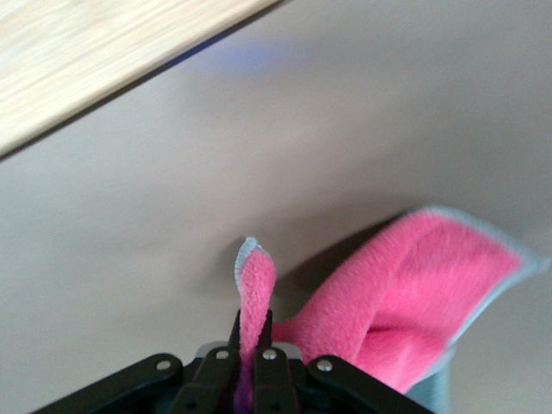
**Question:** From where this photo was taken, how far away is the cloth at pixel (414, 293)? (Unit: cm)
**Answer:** That's 17.7 centimetres.

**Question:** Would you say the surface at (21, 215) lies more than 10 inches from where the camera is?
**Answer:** No.

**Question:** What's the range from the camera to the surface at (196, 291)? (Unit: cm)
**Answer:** I'd say 18.6 centimetres.

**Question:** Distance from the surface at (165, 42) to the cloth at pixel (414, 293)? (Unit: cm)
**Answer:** Around 16.7 centimetres.

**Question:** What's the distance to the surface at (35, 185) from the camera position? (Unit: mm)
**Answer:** Depth: 157 millimetres.

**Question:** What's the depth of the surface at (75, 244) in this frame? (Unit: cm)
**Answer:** Looks like 17.1 centimetres.

